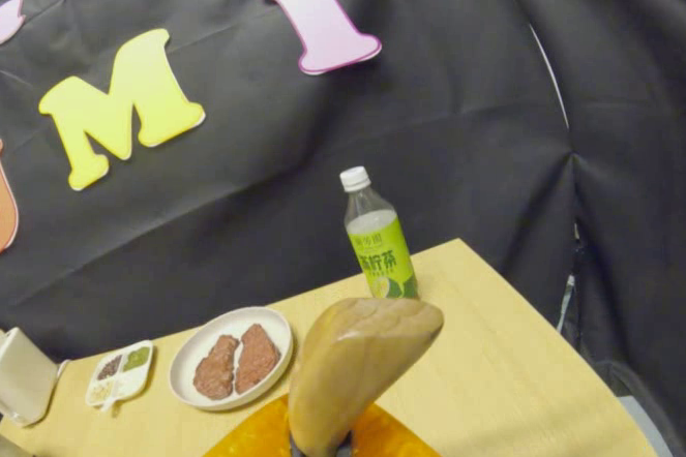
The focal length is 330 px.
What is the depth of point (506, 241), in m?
0.68
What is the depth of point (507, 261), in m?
0.70
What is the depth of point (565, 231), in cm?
66.7
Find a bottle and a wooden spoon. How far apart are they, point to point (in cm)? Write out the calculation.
Bottle: at (381, 241), depth ≈ 35.5 cm
Wooden spoon: at (352, 370), depth ≈ 8.1 cm
Difference in the image plane ≈ 8.4 cm
Depth difference = 35.5 − 8.1 = 27.4 cm
Total distance = √(difference in the image plane² + depth difference²) = √(8.4² + 27.4²) = 28.7 cm
